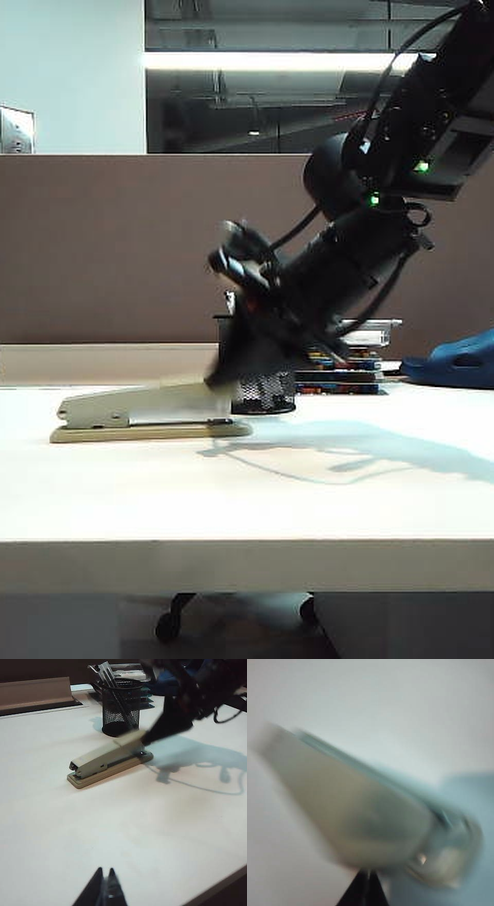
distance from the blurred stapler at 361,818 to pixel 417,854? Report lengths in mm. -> They're about 41 millimeters apart.
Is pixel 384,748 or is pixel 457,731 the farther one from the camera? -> Pixel 384,748, by depth.
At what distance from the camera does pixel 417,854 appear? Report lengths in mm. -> Its depth is about 119 millimeters.
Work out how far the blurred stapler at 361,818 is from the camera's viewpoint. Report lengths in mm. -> 143 millimeters.
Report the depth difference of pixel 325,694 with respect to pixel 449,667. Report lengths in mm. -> About 52 millimeters further away.
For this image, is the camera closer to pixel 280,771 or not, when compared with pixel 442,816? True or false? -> False.
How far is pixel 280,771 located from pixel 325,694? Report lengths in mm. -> Straight line: 74 millimeters.
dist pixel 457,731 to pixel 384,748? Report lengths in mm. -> Around 46 millimeters.
